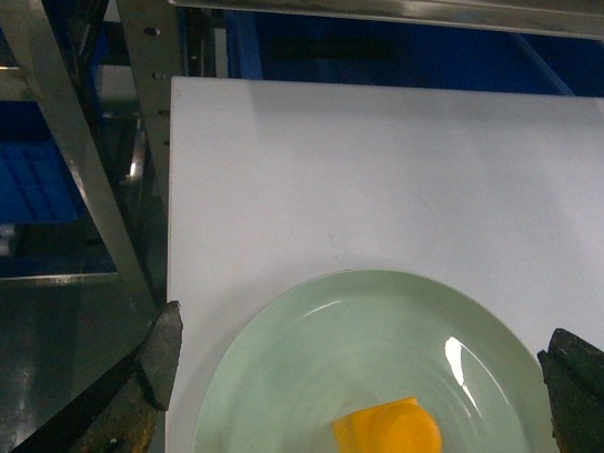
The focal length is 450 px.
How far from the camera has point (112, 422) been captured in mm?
74

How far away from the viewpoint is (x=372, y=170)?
301 mm

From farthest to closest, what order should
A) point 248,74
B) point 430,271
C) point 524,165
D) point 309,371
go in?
point 248,74 > point 524,165 > point 430,271 > point 309,371

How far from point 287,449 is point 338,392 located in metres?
0.04

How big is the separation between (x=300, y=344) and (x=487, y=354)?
0.341ft

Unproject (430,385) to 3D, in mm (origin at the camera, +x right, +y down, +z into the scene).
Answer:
(67, 84, 225)

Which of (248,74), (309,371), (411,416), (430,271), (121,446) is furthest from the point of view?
(248,74)

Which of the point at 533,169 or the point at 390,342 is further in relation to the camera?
the point at 533,169

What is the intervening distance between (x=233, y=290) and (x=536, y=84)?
0.46 m

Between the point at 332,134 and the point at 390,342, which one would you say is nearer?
the point at 390,342

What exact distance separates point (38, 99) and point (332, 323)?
35.4 centimetres

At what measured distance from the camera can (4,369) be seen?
85.7cm

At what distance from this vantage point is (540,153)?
0.34 metres

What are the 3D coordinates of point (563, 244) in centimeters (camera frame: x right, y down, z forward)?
(17.9, 1.3, 29.6)

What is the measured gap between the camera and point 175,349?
99 mm

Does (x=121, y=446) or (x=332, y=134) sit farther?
(x=332, y=134)

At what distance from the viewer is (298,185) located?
284 millimetres

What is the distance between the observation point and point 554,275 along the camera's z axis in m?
0.28

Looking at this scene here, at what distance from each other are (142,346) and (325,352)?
0.15m

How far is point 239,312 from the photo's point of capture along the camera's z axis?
0.760 ft

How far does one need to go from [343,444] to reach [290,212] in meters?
0.14

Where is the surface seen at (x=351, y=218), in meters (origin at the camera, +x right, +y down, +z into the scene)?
(0.031, -0.005, 0.278)

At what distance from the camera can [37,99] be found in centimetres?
41.4
